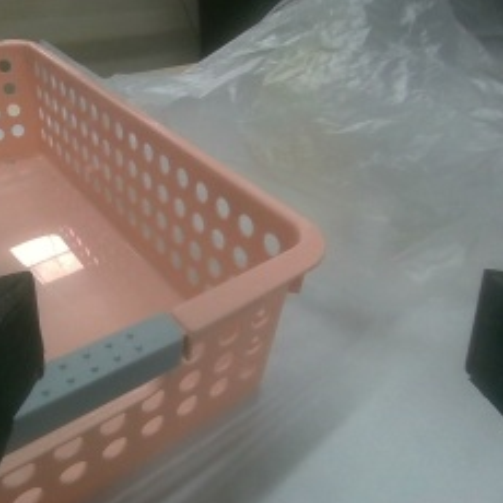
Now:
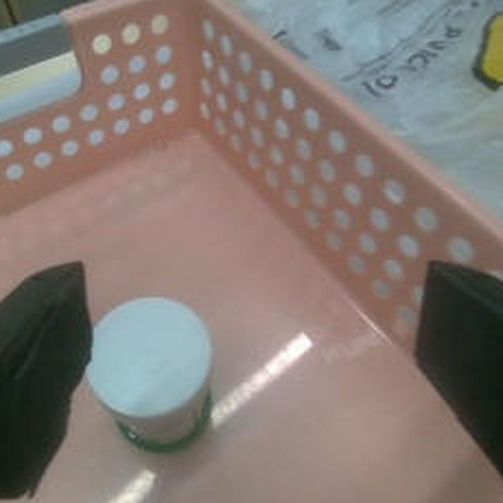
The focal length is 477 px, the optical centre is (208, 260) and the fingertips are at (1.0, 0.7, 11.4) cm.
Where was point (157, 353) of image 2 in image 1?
out of view
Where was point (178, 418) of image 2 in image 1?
out of view
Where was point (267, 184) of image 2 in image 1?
[85, 181]
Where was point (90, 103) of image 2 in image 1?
out of view
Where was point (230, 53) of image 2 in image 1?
[56, 86]
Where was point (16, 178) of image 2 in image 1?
out of view
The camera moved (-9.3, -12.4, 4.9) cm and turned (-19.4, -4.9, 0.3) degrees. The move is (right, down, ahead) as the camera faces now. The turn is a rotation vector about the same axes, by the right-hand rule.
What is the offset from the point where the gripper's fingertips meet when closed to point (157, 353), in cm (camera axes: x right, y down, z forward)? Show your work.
Match in image 1: out of view, so can't triangulate
Depth by eye ≈ 15.0 cm
Right of the camera = (x − centre x) × depth / focal length = (157 − 208) × 15.0 / 477 = -1.6 cm
Down from the camera = (y − centre y) × depth / focal length = (353 − 260) × 15.0 / 477 = 2.9 cm
From the fingertips = (right, down, depth) − fingertips = (-1.6, 2.9, 15.0) − (1.0, 0.7, 11.4) = (-2.6, 2.2, 3.6) cm
If I closed now, would that point be between the fingertips? no
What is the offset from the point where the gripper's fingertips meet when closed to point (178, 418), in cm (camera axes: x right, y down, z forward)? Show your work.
Match in image 1: out of view, so can't triangulate
Depth by eye ≈ 15.3 cm
Right of the camera = (x − centre x) × depth / focal length = (178 − 208) × 15.3 / 477 = -1.0 cm
Down from the camera = (y − centre y) × depth / focal length = (418 − 260) × 15.3 / 477 = 5.1 cm
From the fingertips = (right, down, depth) − fingertips = (-1.0, 5.1, 15.3) − (1.0, 0.7, 11.4) = (-2.0, 4.4, 3.9) cm
If I closed now, would that point be between the fingertips? no
